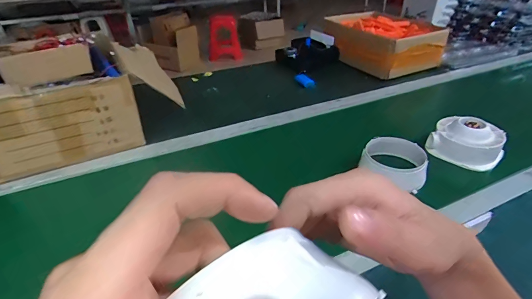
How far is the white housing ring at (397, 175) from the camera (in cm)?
62.9
